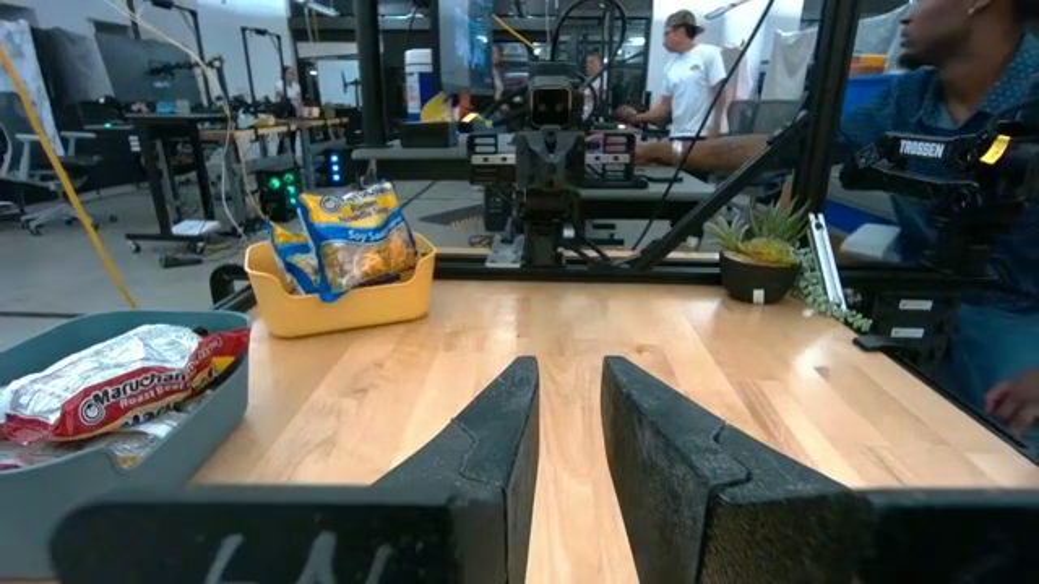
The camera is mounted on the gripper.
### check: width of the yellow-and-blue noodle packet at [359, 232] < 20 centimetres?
Yes.

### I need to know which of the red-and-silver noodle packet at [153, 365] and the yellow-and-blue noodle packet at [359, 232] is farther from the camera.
The yellow-and-blue noodle packet.

